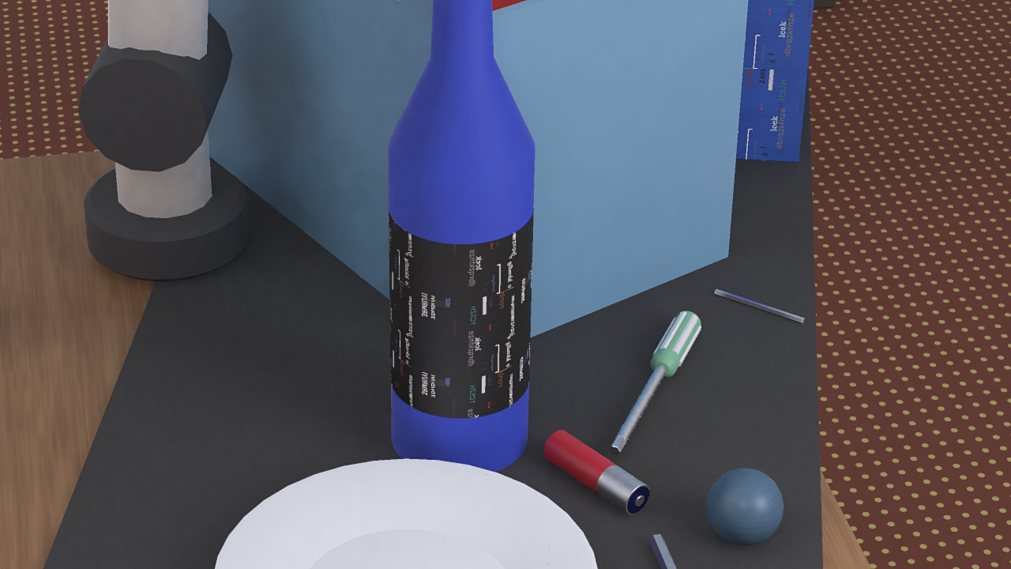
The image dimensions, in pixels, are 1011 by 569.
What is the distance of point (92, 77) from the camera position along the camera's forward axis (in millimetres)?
1406

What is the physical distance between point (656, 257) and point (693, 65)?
0.126 m

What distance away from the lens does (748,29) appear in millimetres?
1558

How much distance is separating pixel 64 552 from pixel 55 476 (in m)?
0.069

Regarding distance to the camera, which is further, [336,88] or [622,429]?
[336,88]

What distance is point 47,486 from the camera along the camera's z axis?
1307mm

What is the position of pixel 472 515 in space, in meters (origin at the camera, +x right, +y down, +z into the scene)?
(-0.017, 0.122, 1.273)

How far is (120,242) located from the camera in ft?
4.792

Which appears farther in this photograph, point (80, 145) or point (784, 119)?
point (80, 145)

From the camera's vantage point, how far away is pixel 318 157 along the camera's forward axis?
147.8cm

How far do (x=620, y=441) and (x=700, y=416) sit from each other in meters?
0.063

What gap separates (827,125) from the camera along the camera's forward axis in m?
3.302

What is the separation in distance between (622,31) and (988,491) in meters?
1.395

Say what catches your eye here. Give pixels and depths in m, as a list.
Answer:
- ball (745, 506): 1.246 m
- screwdriver (661, 368): 1.385 m

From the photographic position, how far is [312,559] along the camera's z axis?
1248mm

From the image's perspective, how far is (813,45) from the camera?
3500 millimetres

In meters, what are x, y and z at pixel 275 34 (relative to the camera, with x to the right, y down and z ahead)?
(-0.140, -0.152, 1.473)

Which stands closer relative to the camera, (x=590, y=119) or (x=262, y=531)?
(x=262, y=531)
